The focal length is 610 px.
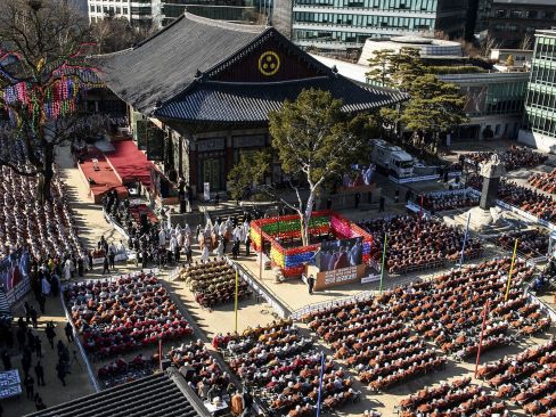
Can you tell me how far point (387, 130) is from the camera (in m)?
65.5

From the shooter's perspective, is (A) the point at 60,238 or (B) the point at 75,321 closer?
(B) the point at 75,321

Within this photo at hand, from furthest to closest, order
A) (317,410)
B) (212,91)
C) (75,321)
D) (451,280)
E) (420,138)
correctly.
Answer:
(420,138) > (212,91) > (451,280) > (75,321) > (317,410)

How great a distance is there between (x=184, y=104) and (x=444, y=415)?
27816 mm

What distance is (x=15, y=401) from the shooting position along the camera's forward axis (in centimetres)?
2506

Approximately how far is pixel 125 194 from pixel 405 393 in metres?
29.1

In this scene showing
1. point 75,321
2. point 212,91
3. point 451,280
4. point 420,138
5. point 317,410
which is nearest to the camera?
point 317,410

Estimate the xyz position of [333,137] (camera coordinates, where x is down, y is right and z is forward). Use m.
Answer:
(-4.21, 3.25, 36.34)

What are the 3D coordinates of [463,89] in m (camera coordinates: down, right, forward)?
(-12.79, 19.85, 66.73)

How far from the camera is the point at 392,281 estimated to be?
36882 millimetres

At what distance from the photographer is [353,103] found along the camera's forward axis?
48573 millimetres

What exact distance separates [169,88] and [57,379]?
2771 centimetres

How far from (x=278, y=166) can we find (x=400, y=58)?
73.4 ft

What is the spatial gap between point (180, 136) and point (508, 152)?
34.8m

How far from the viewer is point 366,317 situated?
31.7 metres

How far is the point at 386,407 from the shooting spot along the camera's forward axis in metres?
26.1

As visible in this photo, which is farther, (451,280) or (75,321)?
(451,280)

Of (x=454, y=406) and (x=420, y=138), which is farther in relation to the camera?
(x=420, y=138)

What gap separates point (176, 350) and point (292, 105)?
55.9ft

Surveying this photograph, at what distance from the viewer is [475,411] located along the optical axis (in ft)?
84.0

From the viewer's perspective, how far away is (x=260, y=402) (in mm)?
25165

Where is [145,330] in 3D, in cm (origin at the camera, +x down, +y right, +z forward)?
(590, -639, 2922)

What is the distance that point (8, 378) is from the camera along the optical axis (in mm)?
24921
